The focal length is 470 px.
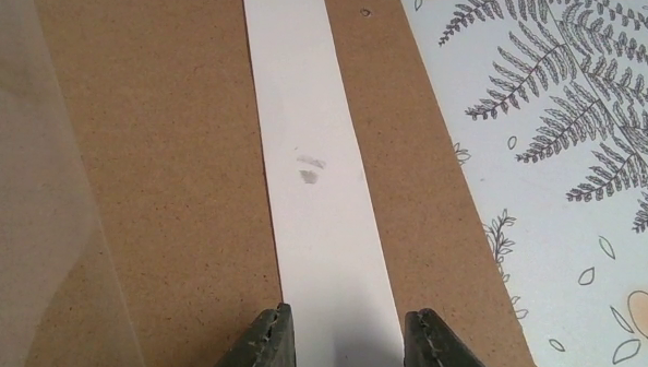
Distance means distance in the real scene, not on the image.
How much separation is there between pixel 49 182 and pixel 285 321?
6.2 cm

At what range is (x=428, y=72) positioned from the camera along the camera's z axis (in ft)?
0.480

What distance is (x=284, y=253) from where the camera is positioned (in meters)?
0.110

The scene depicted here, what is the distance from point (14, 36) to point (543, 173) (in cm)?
14.8

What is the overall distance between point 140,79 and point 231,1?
0.038 metres

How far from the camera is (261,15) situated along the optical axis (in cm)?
13.9

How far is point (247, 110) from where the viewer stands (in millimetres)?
124

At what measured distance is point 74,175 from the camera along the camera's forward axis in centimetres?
10.9

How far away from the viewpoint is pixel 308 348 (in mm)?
102

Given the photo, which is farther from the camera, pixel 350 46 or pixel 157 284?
pixel 350 46

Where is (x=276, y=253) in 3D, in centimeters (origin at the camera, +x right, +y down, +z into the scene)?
(-1.1, 1.6, 10.9)

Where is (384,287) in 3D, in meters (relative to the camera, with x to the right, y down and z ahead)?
(0.014, 0.024, 0.110)

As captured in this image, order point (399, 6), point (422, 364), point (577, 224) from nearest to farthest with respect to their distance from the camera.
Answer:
point (422, 364), point (577, 224), point (399, 6)

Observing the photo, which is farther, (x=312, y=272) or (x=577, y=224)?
(x=577, y=224)

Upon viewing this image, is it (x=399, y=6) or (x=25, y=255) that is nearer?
(x=25, y=255)

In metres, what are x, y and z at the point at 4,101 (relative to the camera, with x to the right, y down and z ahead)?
(-0.075, -0.020, 0.113)

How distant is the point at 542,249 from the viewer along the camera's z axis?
0.125 meters

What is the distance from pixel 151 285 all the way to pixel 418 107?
0.277 ft

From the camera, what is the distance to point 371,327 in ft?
0.347

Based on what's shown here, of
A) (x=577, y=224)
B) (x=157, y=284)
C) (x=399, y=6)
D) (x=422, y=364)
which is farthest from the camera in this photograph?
(x=399, y=6)

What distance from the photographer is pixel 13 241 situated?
101 mm

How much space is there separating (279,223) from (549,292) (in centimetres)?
7.1

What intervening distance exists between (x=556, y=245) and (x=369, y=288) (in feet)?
0.184
